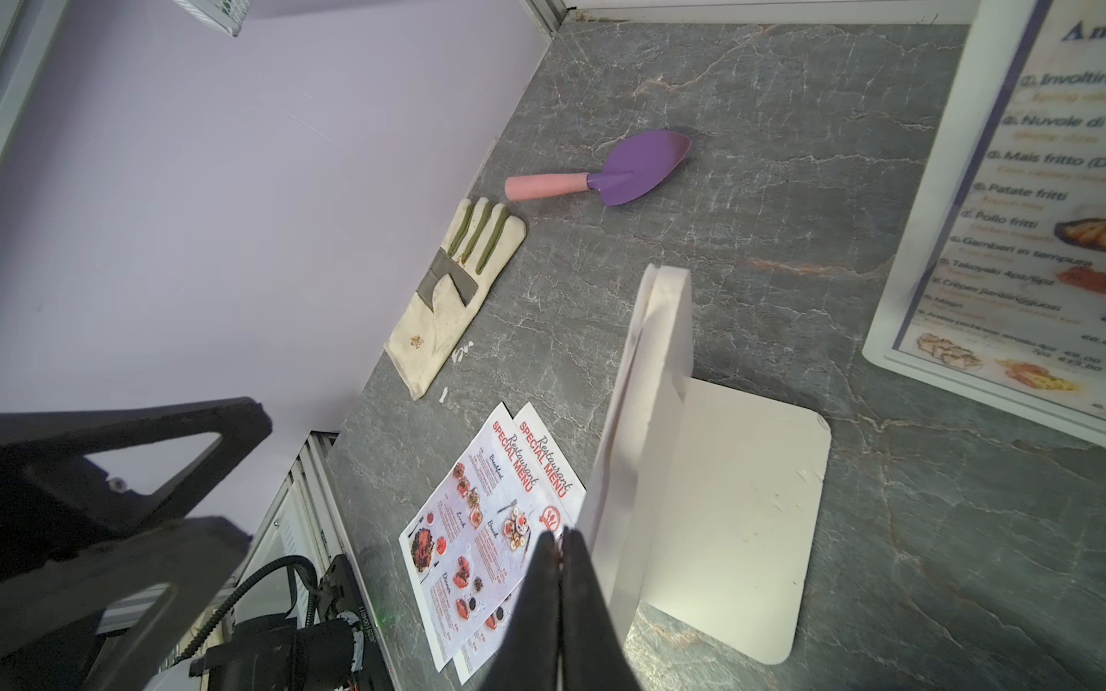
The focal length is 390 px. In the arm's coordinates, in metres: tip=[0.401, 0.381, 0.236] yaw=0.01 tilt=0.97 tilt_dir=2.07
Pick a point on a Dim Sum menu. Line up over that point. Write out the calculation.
Dim Sum menu: at (1008, 308)
Going straight down, the gripper lands at: (738, 516)
Error right in the picture ≈ 0.133 m
Error up in the picture ≈ 0.084 m
Picture right, in the arm's axes = (cos(yaw), sin(yaw)) = (cos(0.01), sin(0.01)) = (1.000, 0.010)
Picture up, in the arm's axes = (-sin(yaw), cos(yaw)) = (-0.010, 1.000)
Move = error right × picture right + error up × picture up = 0.133 × (1.000, 0.010) + 0.084 × (-0.010, 1.000) = (0.132, 0.085) m
Target = tip + move = (0.401, 0.381) + (0.132, 0.085) = (0.533, 0.466) m
Distance to move = √(0.132² + 0.085²) = 0.157 m
Lined up to begin with (within 0.02 m)? 0.157 ≥ 0.02, so no
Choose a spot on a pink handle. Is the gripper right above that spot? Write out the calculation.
Pink handle: at (555, 183)
Going straight down, the gripper lands at: (738, 516)
Error right in the picture ≈ -0.140 m
Error up in the picture ≈ 0.311 m
Picture right, in the arm's axes = (cos(yaw), sin(yaw)) = (cos(0.01), sin(0.01)) = (1.000, 0.010)
Picture up, in the arm's axes = (-sin(yaw), cos(yaw)) = (-0.010, 1.000)
Move = error right × picture right + error up × picture up = -0.140 × (1.000, 0.010) + 0.311 × (-0.010, 1.000) = (-0.143, 0.310) m
Target = tip + move = (0.401, 0.381) + (-0.143, 0.310) = (0.258, 0.691) m
Distance to move = √((-0.143)² + 0.310²) = 0.341 m
Lined up (within 0.02 m)? 0.341 ≥ 0.02, so no
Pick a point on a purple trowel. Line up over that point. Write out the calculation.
Purple trowel: at (643, 159)
Going straight down, the gripper lands at: (738, 516)
Error right in the picture ≈ -0.042 m
Error up in the picture ≈ 0.298 m
Picture right, in the arm's axes = (cos(yaw), sin(yaw)) = (cos(0.01), sin(0.01)) = (1.000, 0.010)
Picture up, in the arm's axes = (-sin(yaw), cos(yaw)) = (-0.010, 1.000)
Move = error right × picture right + error up × picture up = -0.042 × (1.000, 0.010) + 0.298 × (-0.010, 1.000) = (-0.045, 0.298) m
Target = tip + move = (0.401, 0.381) + (-0.045, 0.298) = (0.356, 0.679) m
Distance to move = √((-0.045)² + 0.298²) = 0.301 m
Lined up to begin with (within 0.02 m)? 0.301 ≥ 0.02, so no
